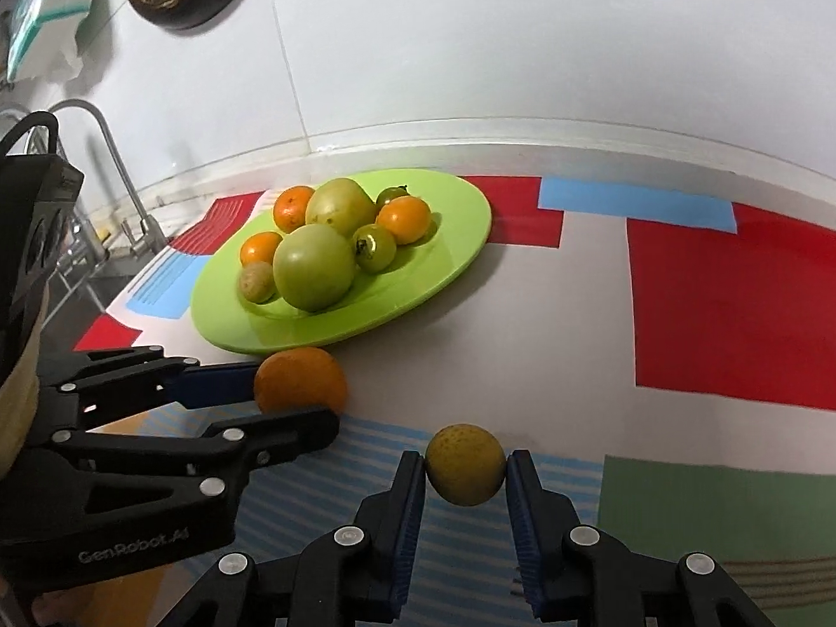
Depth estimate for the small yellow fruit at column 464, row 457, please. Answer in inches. 4.3 inches
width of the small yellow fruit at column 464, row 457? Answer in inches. 0.9 inches
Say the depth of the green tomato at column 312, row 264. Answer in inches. 7.7 inches
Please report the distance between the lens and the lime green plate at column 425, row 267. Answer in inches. 8.6 inches
